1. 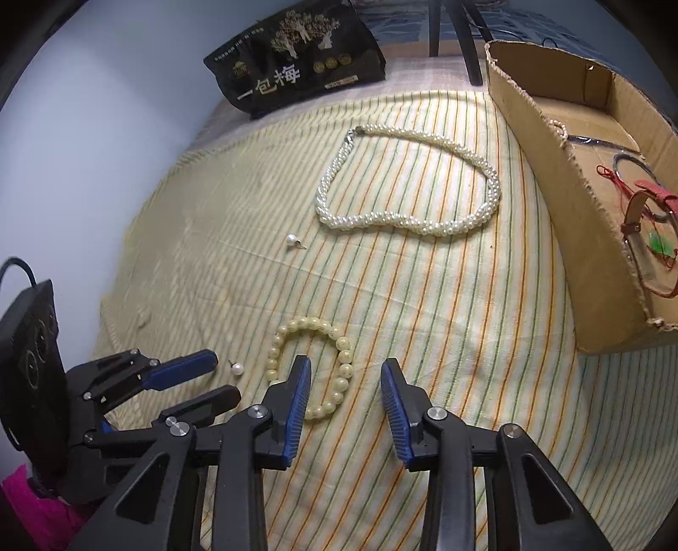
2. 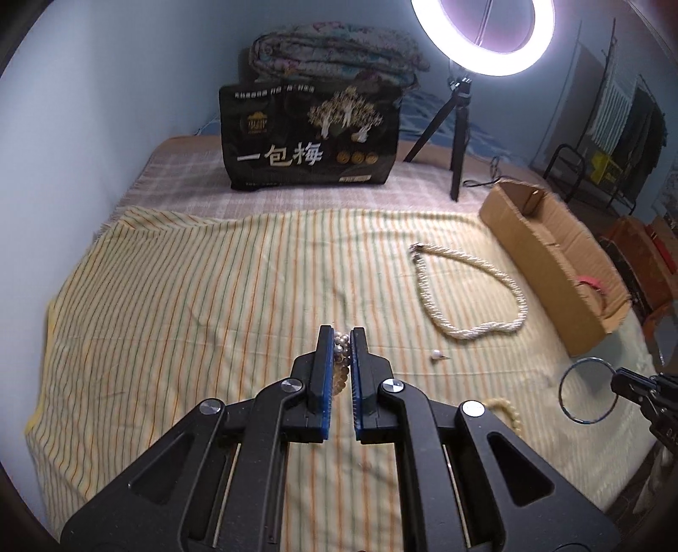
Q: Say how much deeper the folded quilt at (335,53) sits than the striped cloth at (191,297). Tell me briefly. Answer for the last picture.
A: 55.9 cm farther.
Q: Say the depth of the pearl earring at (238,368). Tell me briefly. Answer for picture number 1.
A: Roughly 16.5 cm from the viewpoint.
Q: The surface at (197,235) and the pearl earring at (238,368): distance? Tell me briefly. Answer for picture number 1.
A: The distance is about 16.7 cm.
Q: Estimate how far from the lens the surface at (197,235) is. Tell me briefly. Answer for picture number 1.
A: The depth is 25.0 cm.
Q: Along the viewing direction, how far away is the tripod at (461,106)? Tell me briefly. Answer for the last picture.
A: Somewhere near 31.5 cm.
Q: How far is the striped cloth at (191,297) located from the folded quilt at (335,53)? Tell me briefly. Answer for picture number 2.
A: Looks like 104.3 cm.
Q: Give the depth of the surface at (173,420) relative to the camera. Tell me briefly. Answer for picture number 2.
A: Around 14.2 cm.
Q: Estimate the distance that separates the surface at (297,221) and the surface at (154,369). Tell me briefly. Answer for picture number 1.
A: roughly 15.4 cm
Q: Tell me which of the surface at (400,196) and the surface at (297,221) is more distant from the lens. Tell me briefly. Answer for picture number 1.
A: The surface at (297,221) lies farther out.
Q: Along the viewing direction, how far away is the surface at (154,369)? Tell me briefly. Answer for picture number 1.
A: Maybe 14.1 cm.
